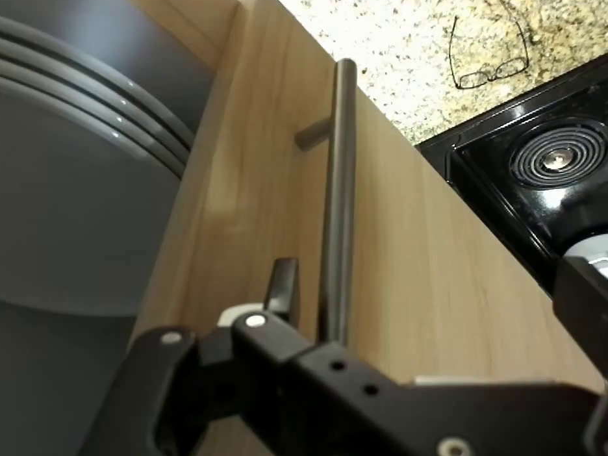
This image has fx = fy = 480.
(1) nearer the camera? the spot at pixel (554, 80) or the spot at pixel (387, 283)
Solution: The spot at pixel (387, 283).
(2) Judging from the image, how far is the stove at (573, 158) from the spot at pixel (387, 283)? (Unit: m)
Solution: Roughly 0.998 m.
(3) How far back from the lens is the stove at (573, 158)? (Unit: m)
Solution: Roughly 1.053 m.
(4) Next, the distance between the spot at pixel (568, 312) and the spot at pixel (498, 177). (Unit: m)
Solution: Roughly 1.069 m.
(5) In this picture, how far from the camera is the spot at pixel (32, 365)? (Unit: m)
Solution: Roughly 0.361 m.
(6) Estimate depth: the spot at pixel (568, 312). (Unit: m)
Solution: Roughly 0.145 m.
